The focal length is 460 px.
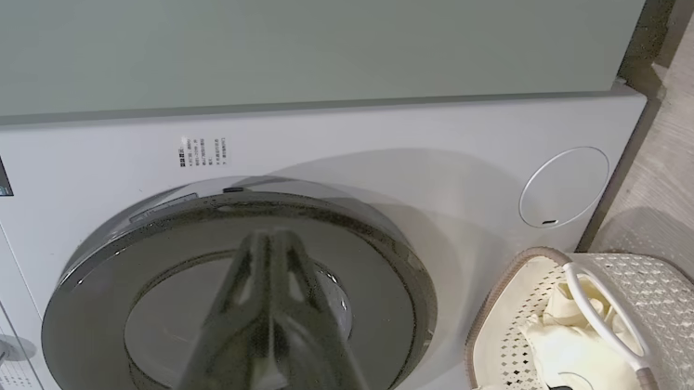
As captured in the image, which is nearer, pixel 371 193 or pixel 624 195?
pixel 371 193

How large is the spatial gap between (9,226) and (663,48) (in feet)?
2.363

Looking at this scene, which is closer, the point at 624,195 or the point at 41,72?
the point at 41,72

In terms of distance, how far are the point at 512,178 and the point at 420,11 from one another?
227mm

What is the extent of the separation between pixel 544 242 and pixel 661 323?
173mm

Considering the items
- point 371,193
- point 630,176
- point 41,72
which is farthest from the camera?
point 630,176

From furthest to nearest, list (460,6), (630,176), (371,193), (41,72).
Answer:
(630,176), (371,193), (460,6), (41,72)

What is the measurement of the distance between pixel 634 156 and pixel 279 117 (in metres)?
0.424

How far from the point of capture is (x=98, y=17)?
333 millimetres

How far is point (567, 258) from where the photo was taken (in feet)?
1.606

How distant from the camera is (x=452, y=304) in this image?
640 millimetres

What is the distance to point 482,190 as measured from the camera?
1.757 ft

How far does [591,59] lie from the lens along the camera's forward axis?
1.556 feet

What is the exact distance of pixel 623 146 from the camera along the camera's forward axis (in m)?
0.555

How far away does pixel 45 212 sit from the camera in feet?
1.356

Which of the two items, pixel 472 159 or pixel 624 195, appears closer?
pixel 472 159

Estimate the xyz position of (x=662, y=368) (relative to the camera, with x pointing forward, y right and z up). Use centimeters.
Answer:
(41.6, 26.0, -14.4)

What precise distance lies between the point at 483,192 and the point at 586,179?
12.7cm

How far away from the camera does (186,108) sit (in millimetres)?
403

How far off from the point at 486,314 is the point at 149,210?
0.455 meters

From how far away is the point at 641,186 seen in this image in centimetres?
57.2

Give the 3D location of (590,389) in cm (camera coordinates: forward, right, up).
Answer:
(47.0, 22.8, -18.5)

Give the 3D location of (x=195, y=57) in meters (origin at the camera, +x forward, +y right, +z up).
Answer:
(0.371, -0.129, 0.118)
